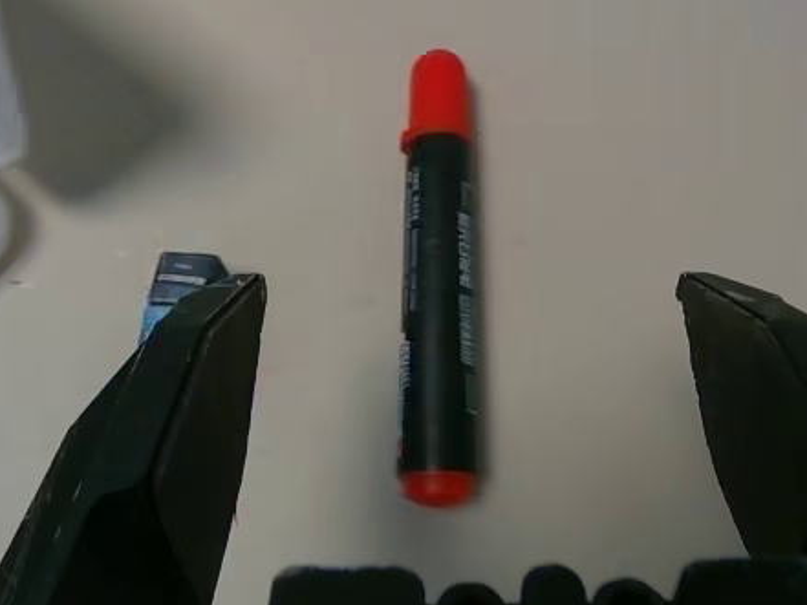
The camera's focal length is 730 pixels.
Tell me the distance from the viewpoint to the red marker. 7 inches.
